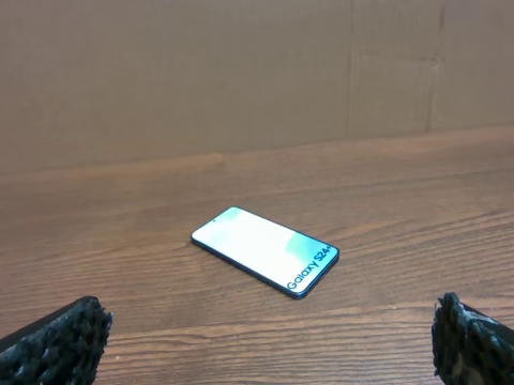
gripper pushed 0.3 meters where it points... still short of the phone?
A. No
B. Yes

A

